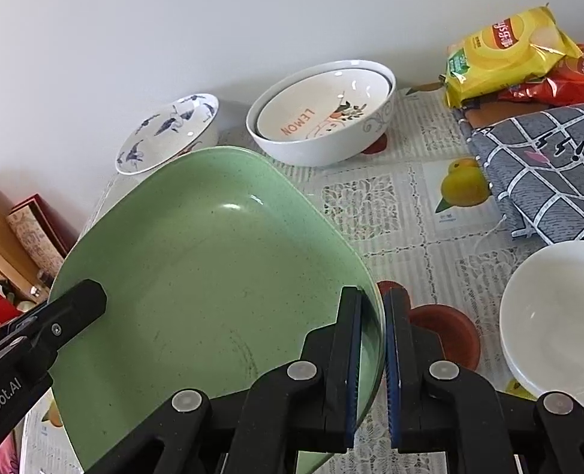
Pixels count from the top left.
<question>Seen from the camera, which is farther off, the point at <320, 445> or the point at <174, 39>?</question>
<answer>point at <174, 39></answer>
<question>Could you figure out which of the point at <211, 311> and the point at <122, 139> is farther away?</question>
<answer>point at <122, 139></answer>
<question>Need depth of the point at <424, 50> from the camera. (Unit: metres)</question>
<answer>0.480</answer>
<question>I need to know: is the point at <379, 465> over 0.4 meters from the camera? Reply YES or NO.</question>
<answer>NO.</answer>
